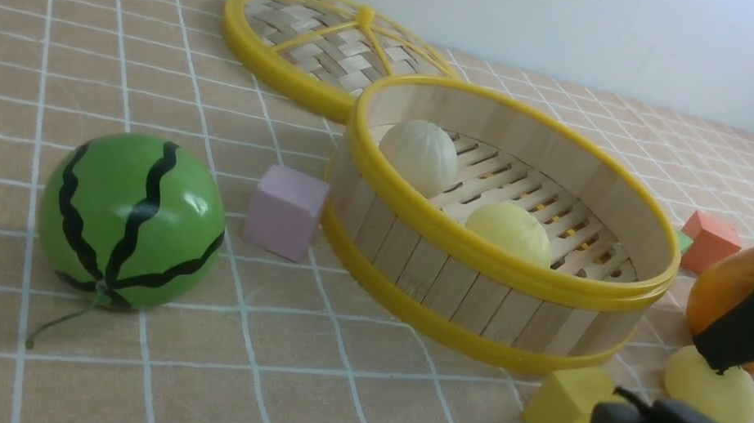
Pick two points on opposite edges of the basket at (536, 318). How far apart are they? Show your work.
Physical span ≈ 19.5 cm
Edge pixels: (340, 144), (644, 314)
Span in pixels = √((644 − 340)² + (314 − 144)²) = 348 px
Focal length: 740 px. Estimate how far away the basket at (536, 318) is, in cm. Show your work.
Distance = focal length × physical span ÷ span in pixels = 740 × 19.5 ÷ 348 = 41.5 cm
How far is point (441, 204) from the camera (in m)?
0.469
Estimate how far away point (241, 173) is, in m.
0.455
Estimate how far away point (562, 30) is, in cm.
83.4
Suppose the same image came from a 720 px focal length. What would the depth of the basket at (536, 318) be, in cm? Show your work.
Distance = focal length × physical span ÷ span in pixels = 720 × 19.5 ÷ 348 = 40.3 cm
